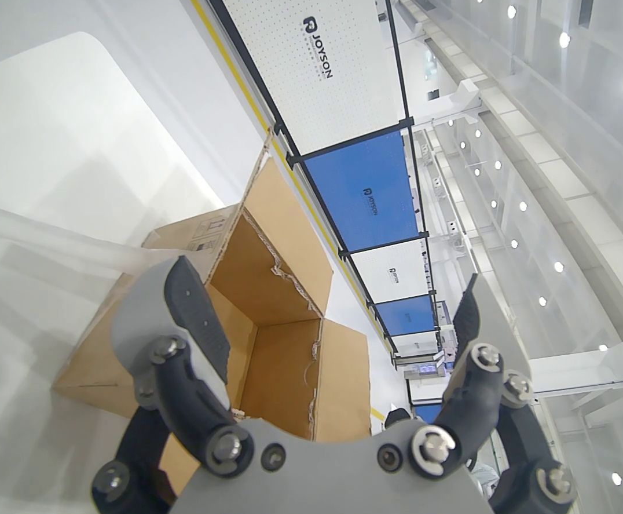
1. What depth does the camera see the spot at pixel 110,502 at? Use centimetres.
around 6.1 centimetres
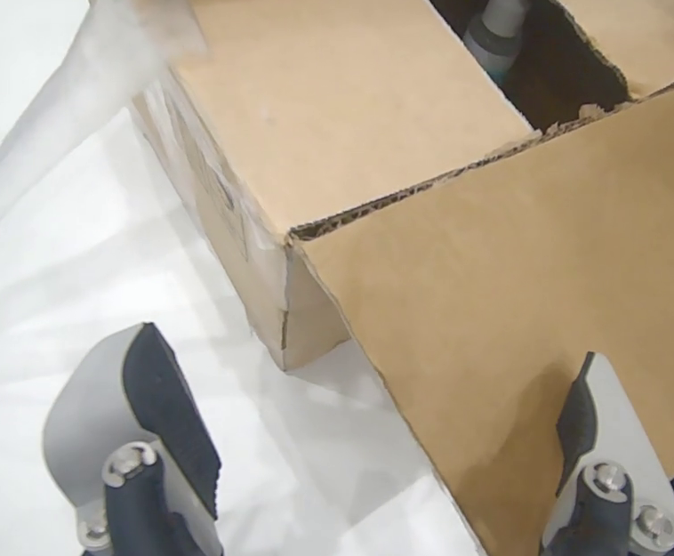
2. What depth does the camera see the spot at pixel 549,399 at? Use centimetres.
around 11.5 centimetres
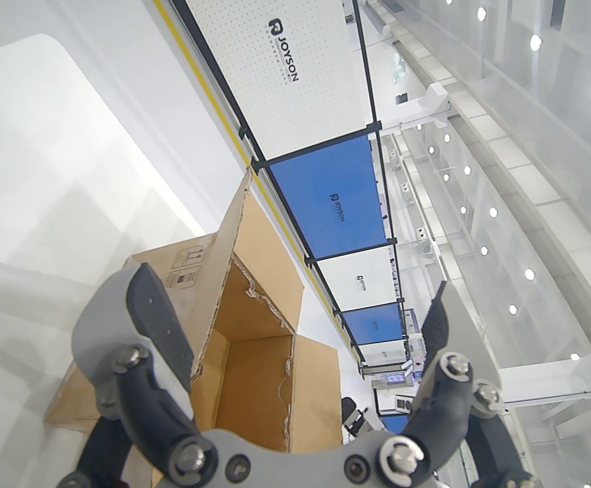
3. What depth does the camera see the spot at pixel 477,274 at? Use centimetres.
around 622.9 centimetres
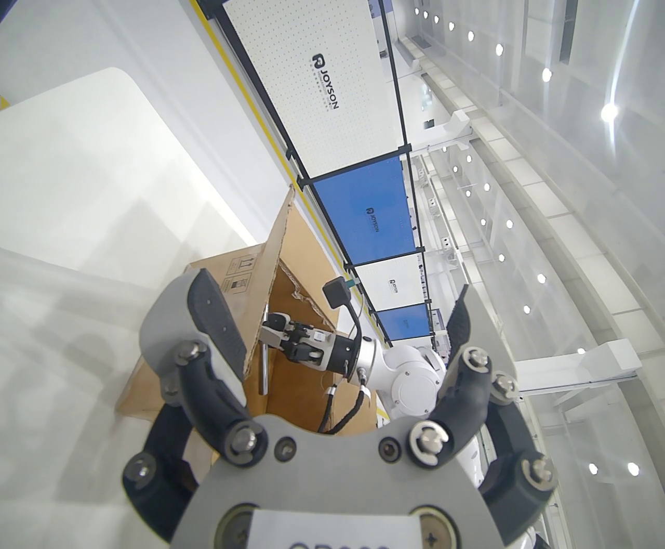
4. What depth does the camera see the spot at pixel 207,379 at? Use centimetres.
around 7.3 centimetres
